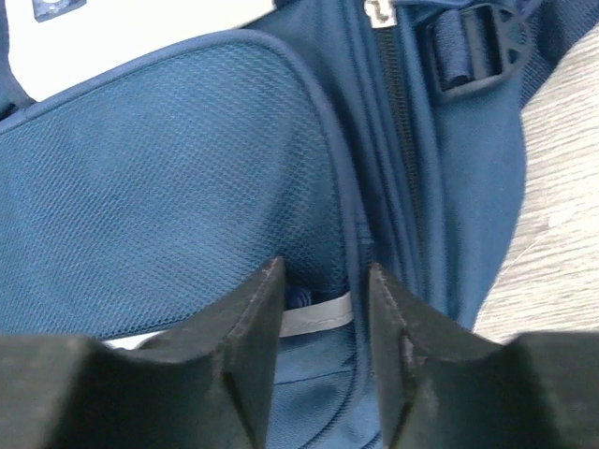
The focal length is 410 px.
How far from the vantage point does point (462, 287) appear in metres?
0.160

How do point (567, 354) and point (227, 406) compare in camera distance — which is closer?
point (567, 354)

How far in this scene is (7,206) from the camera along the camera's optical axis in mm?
185

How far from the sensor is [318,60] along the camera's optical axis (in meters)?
0.141

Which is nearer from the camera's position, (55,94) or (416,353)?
(416,353)

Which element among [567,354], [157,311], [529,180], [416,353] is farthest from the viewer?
[529,180]

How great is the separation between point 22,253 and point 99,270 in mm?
43

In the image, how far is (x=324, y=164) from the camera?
0.137 m

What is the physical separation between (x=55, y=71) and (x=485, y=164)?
0.565 ft

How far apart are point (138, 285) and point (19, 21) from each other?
11.6 cm

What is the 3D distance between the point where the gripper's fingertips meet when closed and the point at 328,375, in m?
0.045

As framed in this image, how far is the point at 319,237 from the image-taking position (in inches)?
5.64

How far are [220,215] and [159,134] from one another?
0.037 m

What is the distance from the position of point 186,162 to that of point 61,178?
0.192 ft

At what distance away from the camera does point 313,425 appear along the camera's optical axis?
17.1 cm

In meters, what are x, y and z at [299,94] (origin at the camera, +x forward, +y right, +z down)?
(0.134, 0.000, -0.043)

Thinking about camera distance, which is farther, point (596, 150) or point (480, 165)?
point (596, 150)

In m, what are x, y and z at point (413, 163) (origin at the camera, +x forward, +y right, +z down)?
(0.147, 0.042, -0.023)

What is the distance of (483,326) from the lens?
0.703 feet

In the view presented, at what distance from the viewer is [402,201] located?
147mm

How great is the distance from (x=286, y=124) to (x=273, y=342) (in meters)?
0.071

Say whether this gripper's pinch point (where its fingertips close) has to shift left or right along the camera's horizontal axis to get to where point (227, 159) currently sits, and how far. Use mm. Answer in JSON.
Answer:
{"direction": "left", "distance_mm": 34}

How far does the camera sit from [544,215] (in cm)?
18.8

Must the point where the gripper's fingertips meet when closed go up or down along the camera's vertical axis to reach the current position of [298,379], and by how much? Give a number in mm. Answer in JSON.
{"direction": "down", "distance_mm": 45}

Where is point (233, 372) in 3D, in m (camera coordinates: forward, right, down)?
(0.074, -0.012, 0.027)

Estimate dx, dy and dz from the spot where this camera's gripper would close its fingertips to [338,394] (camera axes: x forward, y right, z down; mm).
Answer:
(15, 7, 52)

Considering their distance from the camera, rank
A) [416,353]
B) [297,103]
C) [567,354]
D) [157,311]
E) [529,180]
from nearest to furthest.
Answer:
1. [567,354]
2. [416,353]
3. [297,103]
4. [157,311]
5. [529,180]
